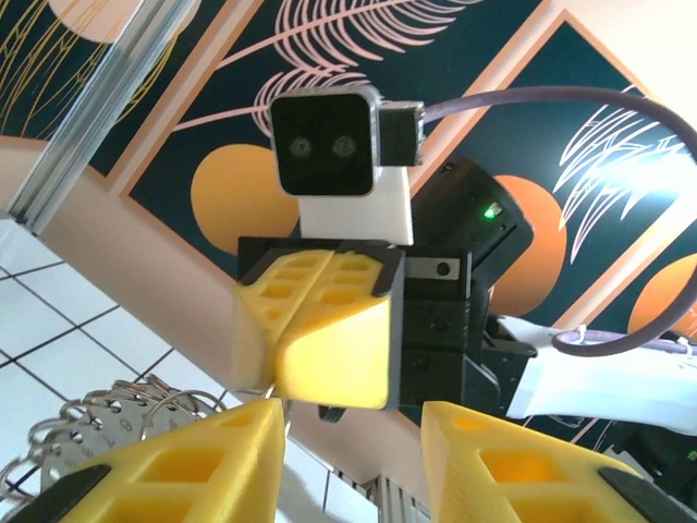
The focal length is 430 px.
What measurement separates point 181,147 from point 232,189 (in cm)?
10.0

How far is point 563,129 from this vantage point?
0.633 meters

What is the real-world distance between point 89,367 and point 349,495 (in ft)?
1.329

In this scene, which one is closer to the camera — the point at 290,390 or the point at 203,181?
the point at 290,390

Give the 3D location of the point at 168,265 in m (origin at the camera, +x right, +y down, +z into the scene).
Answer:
(-0.291, 0.002, 0.701)

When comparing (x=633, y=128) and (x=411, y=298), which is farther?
(x=633, y=128)

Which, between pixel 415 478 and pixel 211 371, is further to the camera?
pixel 415 478

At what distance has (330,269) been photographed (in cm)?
14.8

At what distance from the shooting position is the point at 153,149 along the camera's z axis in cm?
66.8

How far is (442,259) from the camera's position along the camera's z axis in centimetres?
18.5

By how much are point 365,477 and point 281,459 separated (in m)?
0.741

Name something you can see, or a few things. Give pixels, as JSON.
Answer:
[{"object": "keyring", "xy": [114, 420]}]

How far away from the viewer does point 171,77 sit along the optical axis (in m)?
0.644

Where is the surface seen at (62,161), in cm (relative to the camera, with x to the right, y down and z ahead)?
(-43.3, -15.6, 65.2)

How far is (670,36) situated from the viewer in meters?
0.597

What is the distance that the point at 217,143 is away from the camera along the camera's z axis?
26.07 inches

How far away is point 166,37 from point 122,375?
18.86 inches

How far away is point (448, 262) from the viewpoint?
0.185 meters
